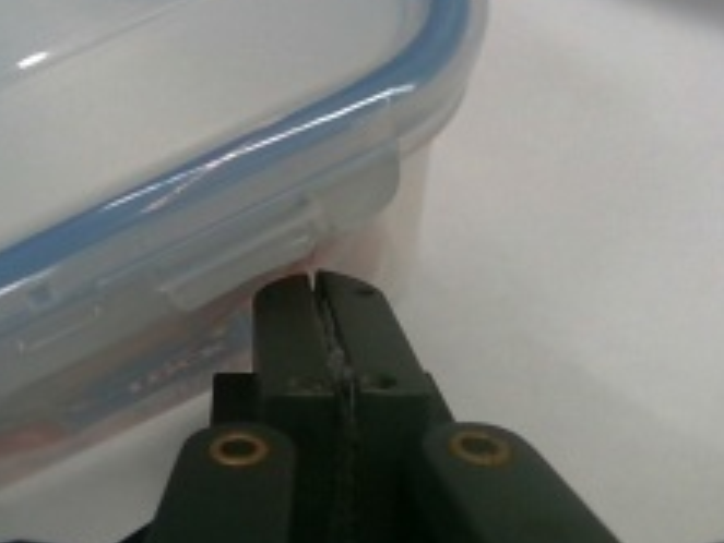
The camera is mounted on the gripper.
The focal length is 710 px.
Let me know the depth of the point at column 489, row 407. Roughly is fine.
Measured from the camera, the point at column 489, row 407 is 13 cm away.
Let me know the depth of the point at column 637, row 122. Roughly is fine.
Measured from the camera, the point at column 637, row 122 is 16 cm away.
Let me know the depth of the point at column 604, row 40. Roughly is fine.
Measured from the camera, the point at column 604, row 40 is 17 cm away.
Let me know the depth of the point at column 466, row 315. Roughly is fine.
Measured from the camera, the point at column 466, row 315 is 14 cm away.
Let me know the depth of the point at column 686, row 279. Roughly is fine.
Measured from the camera, the point at column 686, row 279 is 14 cm away.
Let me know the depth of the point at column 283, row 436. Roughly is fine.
Measured from the camera, the point at column 283, row 436 is 7 cm away.
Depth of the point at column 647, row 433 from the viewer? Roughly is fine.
The camera sees the point at column 647, row 433 at a depth of 13 cm.
